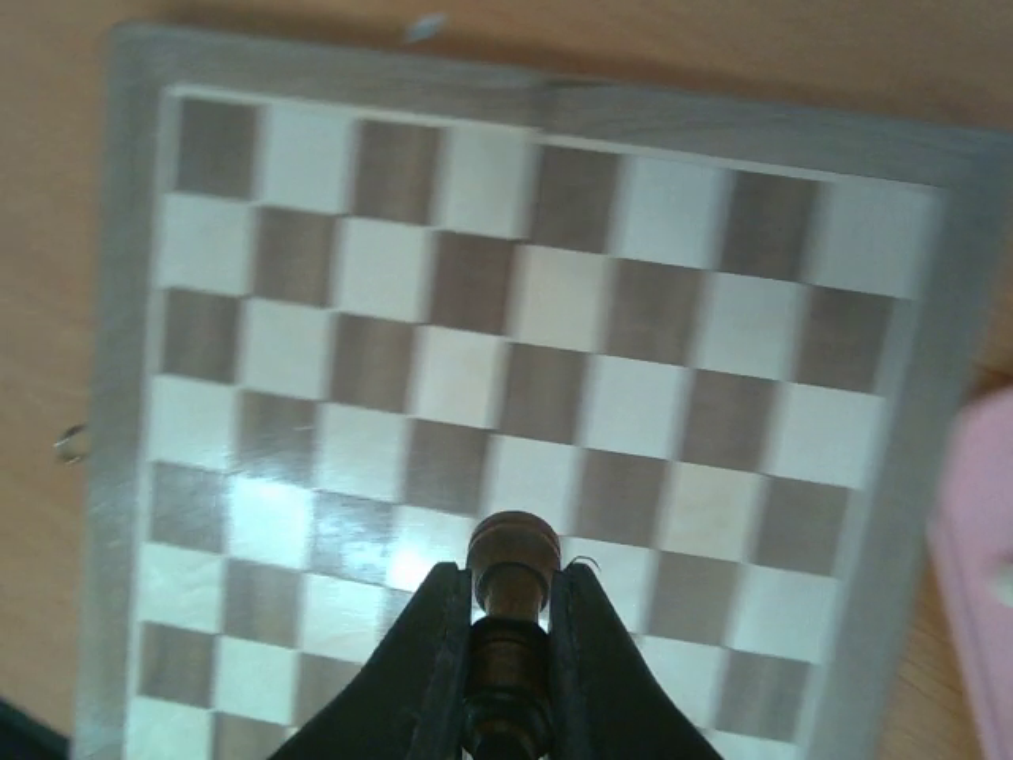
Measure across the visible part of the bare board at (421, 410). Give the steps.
Actual span ~ 28.4 cm
Endpoints: (95, 390), (944, 443)
Span in pixels = sqrt((944 - 95)**2 + (443 - 390)**2) = 851 px
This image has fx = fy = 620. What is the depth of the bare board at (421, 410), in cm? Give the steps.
Depth = focal length * actual span / span in pixels = 620 * 28.4 / 851 = 20.7 cm
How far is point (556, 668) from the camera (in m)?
0.075
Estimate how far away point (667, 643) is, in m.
0.210
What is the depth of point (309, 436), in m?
0.209
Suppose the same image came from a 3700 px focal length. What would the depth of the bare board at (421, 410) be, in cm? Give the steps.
Depth = focal length * actual span / span in pixels = 3700 * 28.4 / 851 = 123.5 cm
